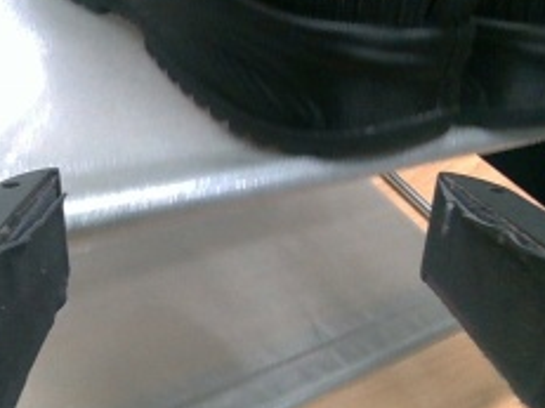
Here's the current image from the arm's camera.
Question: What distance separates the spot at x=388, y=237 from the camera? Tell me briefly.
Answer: Somewhere near 0.457 m.

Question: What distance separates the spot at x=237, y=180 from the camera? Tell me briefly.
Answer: Somewhere near 0.140 m.

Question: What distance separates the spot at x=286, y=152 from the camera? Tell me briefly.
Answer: Somewhere near 0.153 m.

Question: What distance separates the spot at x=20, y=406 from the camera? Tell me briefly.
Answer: Somewhere near 0.257 m.

